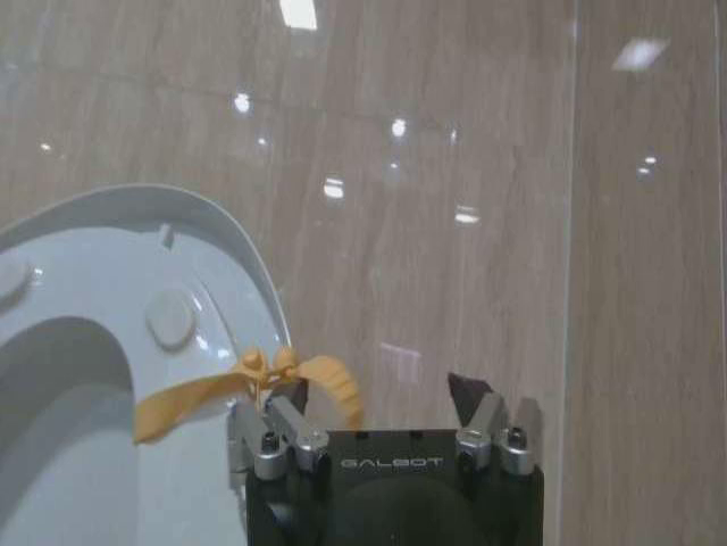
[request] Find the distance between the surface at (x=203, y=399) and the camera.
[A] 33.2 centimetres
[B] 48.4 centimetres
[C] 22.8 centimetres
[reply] [C]
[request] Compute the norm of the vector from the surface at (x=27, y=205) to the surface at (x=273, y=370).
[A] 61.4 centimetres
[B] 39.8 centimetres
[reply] [A]
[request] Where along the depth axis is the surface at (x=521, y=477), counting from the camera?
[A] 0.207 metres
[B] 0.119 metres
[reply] [B]
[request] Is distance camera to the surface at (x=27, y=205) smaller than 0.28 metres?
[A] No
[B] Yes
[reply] [A]
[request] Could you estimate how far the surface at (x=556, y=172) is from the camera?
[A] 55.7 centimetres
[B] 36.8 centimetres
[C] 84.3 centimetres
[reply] [A]
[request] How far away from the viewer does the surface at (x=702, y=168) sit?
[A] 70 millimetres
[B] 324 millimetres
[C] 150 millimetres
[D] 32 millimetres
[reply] [B]
